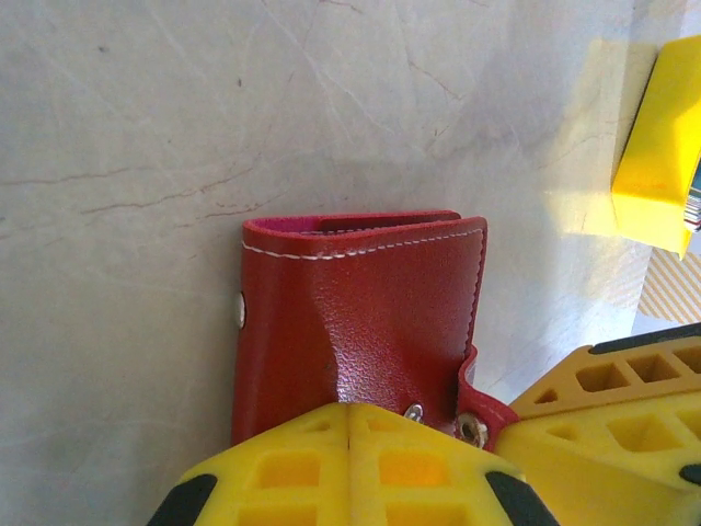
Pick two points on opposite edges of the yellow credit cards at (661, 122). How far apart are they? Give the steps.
Real span ≈ 13.2 cm
Opposite edges: (647, 244), (671, 41)
Apparent span = √((671 - 647)² + (244 - 41)²) = 204 px
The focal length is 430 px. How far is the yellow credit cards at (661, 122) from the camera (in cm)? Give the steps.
Distance from the camera = focal length × real span / apparent span = 430 × 13.2 / 204 = 27.8 cm
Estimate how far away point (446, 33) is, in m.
0.11
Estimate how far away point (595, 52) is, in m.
0.20
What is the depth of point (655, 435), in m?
0.09
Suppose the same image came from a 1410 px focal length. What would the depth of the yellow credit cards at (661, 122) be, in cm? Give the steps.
Distance from the camera = focal length × real span / apparent span = 1410 × 13.2 / 204 = 91.2 cm
